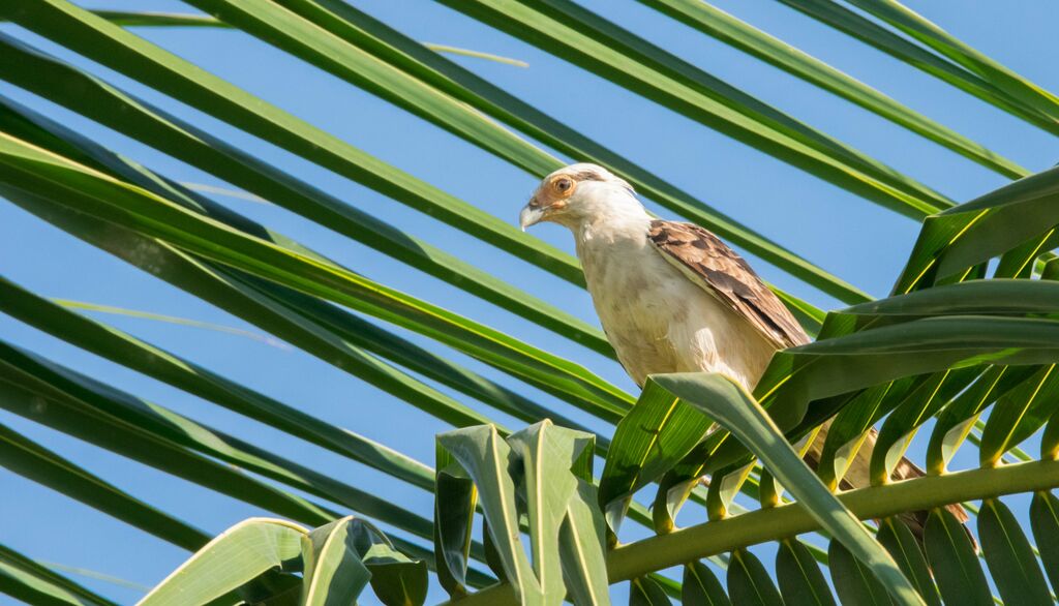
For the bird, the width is 0.4 feet.
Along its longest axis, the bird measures 1.2 feet.
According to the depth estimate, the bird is 4.6 feet from the camera.
